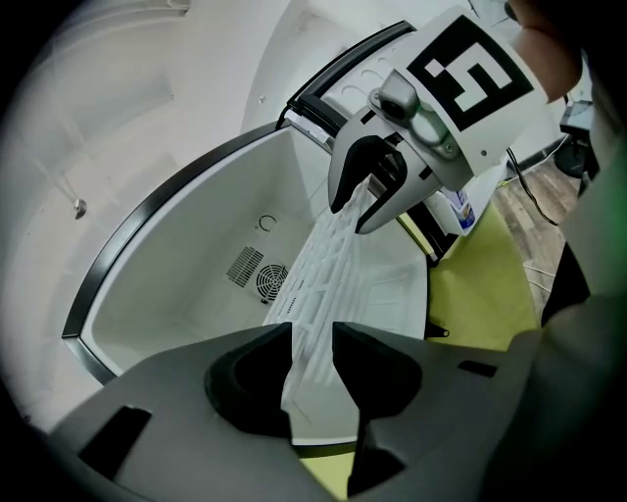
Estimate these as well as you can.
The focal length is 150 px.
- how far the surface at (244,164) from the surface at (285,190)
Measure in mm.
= 164
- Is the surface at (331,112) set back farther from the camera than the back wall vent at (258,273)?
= No.
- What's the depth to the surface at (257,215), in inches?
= 14.1
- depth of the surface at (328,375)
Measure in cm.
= 29.4
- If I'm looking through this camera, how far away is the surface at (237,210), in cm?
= 24.9
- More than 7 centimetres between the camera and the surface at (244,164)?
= Yes.
